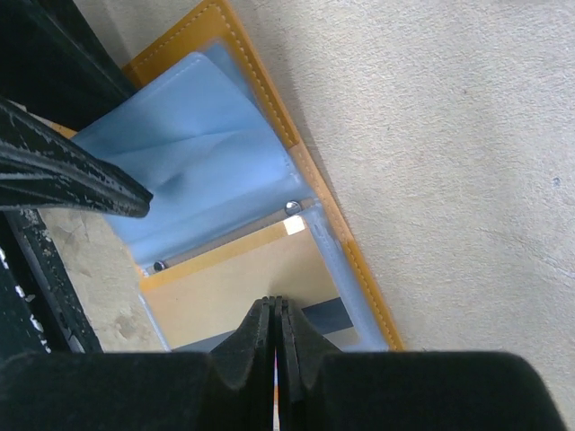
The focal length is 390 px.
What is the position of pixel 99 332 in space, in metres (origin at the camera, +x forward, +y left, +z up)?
(0.212, 0.104, -0.065)

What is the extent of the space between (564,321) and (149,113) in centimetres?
16.7

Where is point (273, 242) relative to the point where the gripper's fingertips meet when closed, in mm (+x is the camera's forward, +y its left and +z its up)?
(2, 1, 27)

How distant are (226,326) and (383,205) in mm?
81

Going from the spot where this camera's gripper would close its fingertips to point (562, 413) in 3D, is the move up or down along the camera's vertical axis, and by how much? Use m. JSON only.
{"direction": "down", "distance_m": 0.039}

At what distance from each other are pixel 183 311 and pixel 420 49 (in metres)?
0.136

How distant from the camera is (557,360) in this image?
14.5 cm

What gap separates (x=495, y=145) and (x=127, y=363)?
13.4 centimetres

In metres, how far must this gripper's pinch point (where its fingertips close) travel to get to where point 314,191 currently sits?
0.049

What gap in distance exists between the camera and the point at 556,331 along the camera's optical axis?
142 mm

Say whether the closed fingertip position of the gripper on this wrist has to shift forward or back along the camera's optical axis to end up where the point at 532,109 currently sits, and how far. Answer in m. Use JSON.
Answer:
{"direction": "back", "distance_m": 0.020}

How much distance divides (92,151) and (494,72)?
0.143 m

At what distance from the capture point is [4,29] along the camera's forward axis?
109mm

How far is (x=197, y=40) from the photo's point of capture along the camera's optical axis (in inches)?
5.75

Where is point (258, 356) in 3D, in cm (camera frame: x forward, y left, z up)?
(8.4, 0.6, -3.1)

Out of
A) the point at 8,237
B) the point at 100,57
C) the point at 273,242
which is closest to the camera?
the point at 100,57

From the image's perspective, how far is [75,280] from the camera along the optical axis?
0.206 m

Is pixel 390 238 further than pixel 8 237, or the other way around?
pixel 8 237

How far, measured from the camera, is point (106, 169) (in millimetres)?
124

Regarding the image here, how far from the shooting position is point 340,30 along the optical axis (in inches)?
5.33

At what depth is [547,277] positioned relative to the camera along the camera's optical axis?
13.8cm

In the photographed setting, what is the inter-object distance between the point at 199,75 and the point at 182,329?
0.106m

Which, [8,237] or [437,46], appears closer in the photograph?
[437,46]

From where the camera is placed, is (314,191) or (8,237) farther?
(8,237)

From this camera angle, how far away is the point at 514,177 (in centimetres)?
13.3

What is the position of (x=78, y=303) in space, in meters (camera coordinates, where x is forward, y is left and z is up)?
(0.227, 0.124, -0.052)

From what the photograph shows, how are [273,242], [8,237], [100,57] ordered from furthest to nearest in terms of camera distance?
[8,237] → [273,242] → [100,57]
